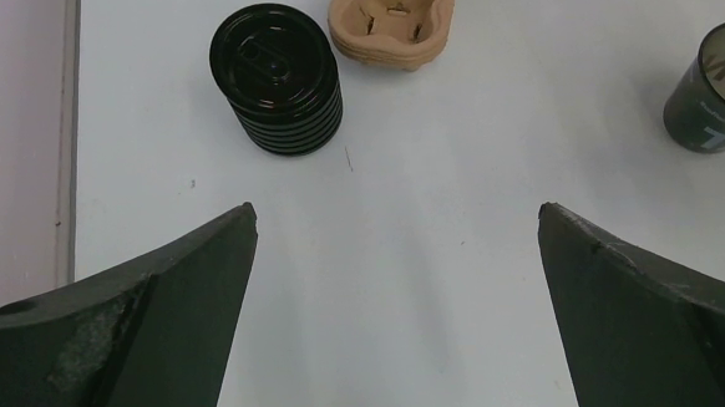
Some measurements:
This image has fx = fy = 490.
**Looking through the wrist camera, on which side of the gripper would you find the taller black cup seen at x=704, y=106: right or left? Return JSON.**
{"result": "right"}

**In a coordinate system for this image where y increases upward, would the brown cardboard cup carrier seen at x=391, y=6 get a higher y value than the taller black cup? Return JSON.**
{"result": "yes"}

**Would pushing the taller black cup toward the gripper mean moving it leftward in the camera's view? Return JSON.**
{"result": "yes"}

